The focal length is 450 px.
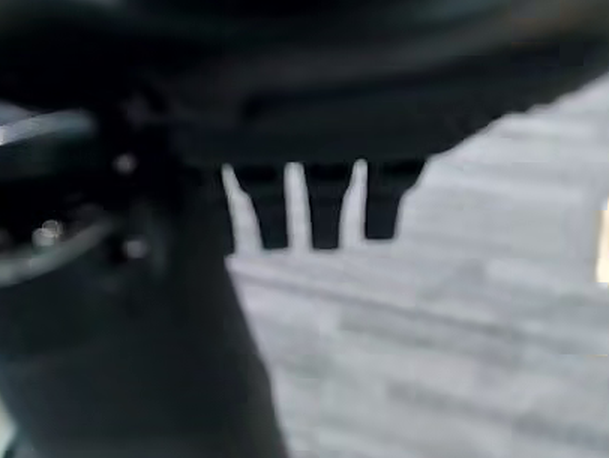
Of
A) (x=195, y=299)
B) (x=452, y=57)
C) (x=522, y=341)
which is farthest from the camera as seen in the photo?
(x=522, y=341)

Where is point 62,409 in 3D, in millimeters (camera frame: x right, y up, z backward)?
(-39, -29, -74)

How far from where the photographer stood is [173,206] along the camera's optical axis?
2.77 inches

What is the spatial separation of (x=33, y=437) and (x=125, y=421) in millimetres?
15

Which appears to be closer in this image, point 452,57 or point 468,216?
point 452,57

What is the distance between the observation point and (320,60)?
0.05 meters

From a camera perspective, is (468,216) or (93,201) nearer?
(93,201)

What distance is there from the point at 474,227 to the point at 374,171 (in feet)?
1.78

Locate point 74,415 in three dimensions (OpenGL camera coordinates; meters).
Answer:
(-0.038, -0.031, -0.075)

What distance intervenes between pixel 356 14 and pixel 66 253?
0.156ft

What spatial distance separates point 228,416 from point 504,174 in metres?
0.62

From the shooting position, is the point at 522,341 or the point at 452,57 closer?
the point at 452,57

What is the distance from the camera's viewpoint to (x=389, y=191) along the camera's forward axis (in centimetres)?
11.3

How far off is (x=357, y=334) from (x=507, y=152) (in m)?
0.33

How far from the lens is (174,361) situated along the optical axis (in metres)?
0.08

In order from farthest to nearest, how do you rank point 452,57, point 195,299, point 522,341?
point 522,341, point 195,299, point 452,57

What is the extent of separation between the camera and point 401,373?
56.9 cm

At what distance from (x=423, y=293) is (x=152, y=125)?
0.57 metres

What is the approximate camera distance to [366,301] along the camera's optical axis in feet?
2.00

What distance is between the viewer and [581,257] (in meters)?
0.56

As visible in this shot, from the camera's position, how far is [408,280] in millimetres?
604

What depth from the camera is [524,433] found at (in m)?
0.52

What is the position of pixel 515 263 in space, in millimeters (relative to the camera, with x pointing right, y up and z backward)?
(273, -45, -579)
